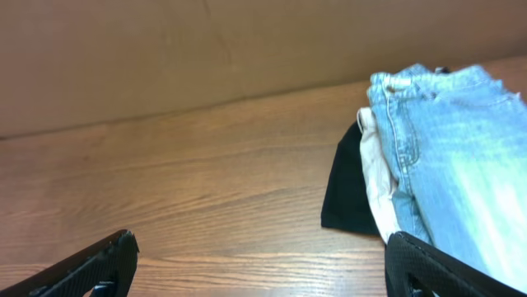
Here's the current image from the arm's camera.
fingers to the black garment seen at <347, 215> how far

approximately 15.6 inches

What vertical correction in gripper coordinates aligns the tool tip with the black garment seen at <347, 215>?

8.8 inches down

